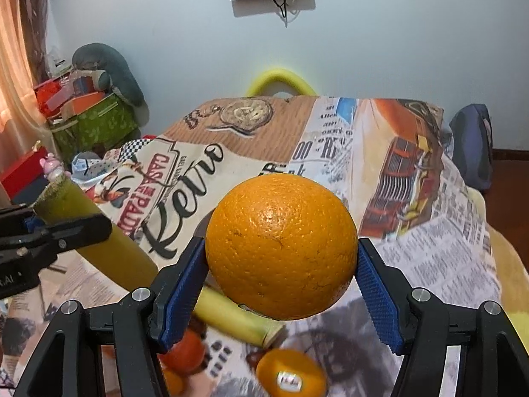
(1) If the red tomato seen at (185, 355) were knocked straight sideways toward the farther of the photo's left and right edges, which edge would it head for, left or right?
Solution: right
(2) Taking horizontal pixel position as a number rising toward the right, does the red tomato seen at (185, 355) score higher than the large orange seen at (280, 236)?
Solution: no
(3) Suppose a toy car drives from the green bag seen at (108, 123) straight to the photo's right side. Does it have to cross the middle of the photo?
Solution: yes
